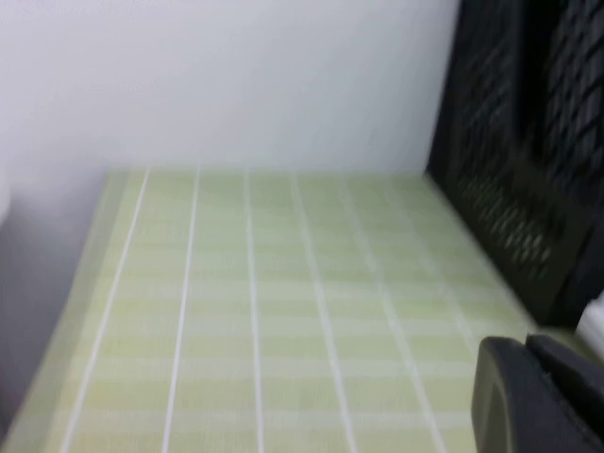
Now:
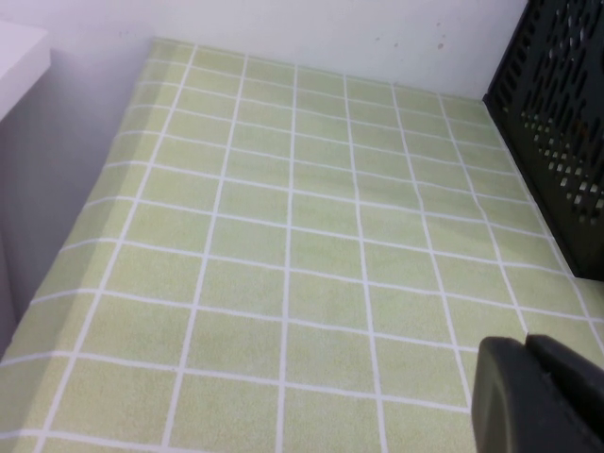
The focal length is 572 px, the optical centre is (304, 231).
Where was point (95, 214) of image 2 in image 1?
[65, 352]
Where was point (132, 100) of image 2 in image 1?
[93, 230]
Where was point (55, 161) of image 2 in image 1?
[26, 298]
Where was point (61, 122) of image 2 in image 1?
[28, 259]
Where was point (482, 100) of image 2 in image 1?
[423, 175]
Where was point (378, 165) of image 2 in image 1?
[335, 253]
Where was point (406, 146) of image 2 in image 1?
[359, 230]
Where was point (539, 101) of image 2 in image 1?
[472, 170]
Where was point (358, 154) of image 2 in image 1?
[314, 245]
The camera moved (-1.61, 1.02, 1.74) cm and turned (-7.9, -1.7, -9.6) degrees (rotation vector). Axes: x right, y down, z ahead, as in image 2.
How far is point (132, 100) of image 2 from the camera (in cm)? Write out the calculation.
In image 1: (93, 230)
Lens distortion: small
Without the rotation = (93, 230) rotated by (7.9, 1.7, 9.6) degrees = (119, 117)
Disparity in y = 117 − 100 = 17 px
Pixels from centre = 117 − 231 = -114 px
Depth = (focal length × move down − pixels from centre × move ahead) ÷ disparity = (572 × 1.02 − (-114) × 1.74) ÷ 17 = (583.44 − (-198.36)) ÷ 17 = 781.8 ÷ 17 = 46.0 cm
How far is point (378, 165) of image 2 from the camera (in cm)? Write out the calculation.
In image 1: (335, 253)
Lens distortion: small
Without the rotation = (335, 253) rotated by (7.9, 1.7, 9.6) degrees = (355, 181)
Disparity in x = 355 − 378 = -23 px
Pixels from centre = 355 − 304 = 51 px
Depth = (focal length × move right − pixels from centre × move ahead) ÷ disparity = (572 × (-1.61) − 51 × 1.74) ÷ (-23) = (-920.92 − 88.74) ÷ (-23) = -1009.66 ÷ (-23) = 43.9 cm
